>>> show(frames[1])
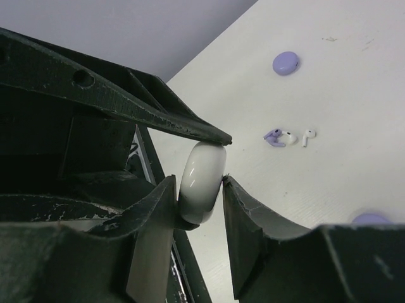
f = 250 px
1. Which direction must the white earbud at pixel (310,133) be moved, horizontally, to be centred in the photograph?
Left.
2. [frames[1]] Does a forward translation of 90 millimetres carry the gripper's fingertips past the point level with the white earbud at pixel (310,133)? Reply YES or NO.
NO.
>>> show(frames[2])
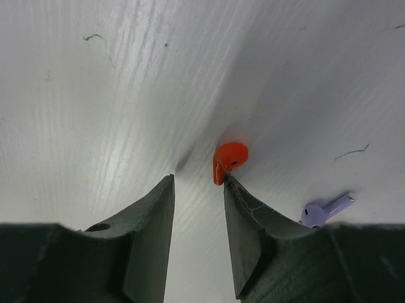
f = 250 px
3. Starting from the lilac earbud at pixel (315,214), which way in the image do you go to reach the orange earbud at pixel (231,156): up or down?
Up.
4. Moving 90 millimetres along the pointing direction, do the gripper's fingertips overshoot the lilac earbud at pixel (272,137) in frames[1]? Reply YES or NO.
NO.
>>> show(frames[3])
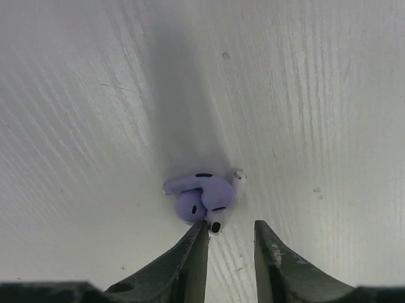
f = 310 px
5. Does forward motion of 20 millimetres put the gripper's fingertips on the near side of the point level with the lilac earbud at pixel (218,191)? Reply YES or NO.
NO.
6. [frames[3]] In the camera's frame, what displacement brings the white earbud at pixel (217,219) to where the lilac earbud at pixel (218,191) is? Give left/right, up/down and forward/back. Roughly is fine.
1 millimetre right, 14 millimetres up and 7 millimetres back.
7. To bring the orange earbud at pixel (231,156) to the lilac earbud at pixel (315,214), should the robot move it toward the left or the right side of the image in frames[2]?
Right.
